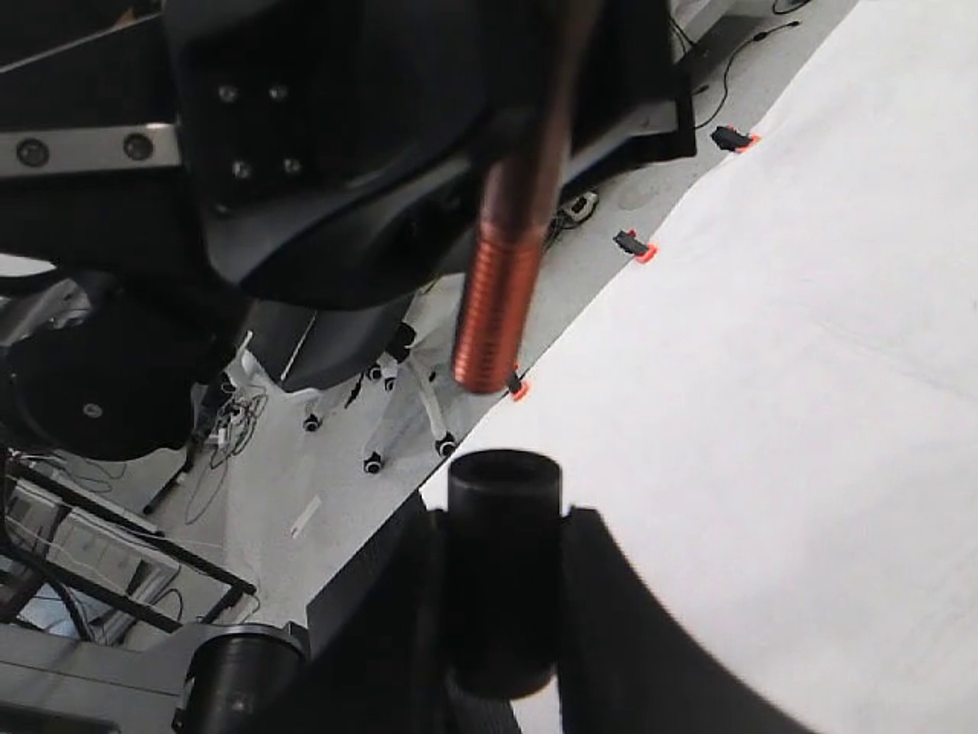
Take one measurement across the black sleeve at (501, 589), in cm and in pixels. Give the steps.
Actual size ≈ 3.4 cm
Endpoints: (494, 698), (510, 450)
Size in pixels = √((510 - 494)² + (698 - 450)²) = 249 px
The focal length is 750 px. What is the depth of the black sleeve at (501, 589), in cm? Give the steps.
Depth = focal length · actual size / size in pixels = 750 · 3.4 / 249 = 10.2 cm
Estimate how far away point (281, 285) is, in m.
0.126
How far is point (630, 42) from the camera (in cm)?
8.5
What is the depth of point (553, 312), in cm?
247.8
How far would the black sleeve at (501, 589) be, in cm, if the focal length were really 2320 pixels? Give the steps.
Depth = focal length · actual size / size in pixels = 2320 · 3.4 / 249 = 31.7 cm
